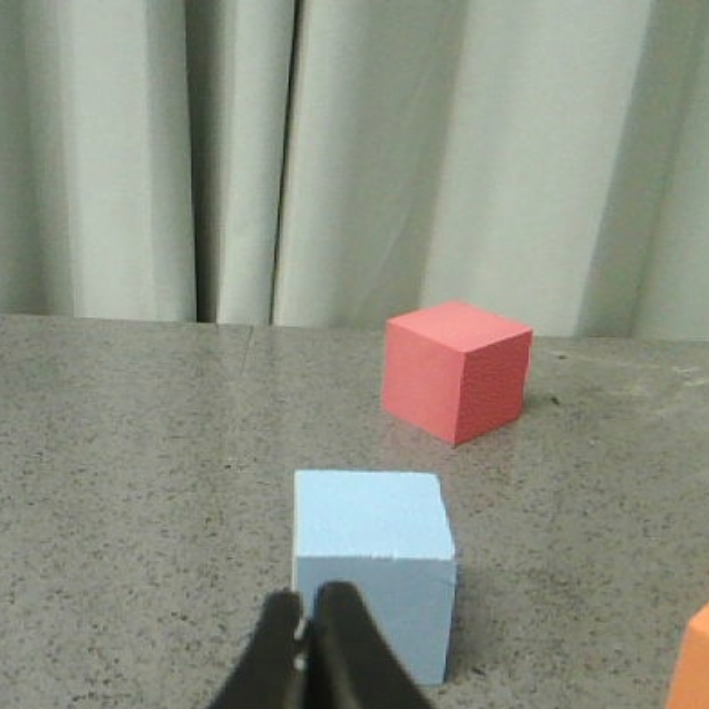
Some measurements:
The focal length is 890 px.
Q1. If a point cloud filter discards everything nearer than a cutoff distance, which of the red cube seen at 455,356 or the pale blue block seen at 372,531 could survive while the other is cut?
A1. the red cube

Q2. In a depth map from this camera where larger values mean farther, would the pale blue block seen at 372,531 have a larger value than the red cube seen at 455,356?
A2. no

